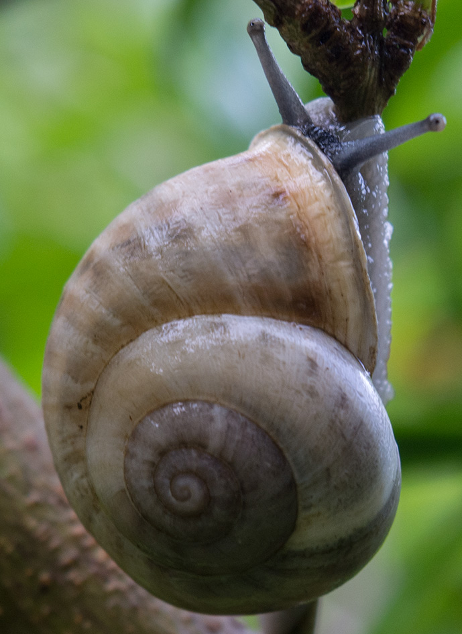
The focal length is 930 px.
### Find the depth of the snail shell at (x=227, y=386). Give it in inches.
I'd say 1.4 inches.

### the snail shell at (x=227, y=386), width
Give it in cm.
1.8 centimetres or so.

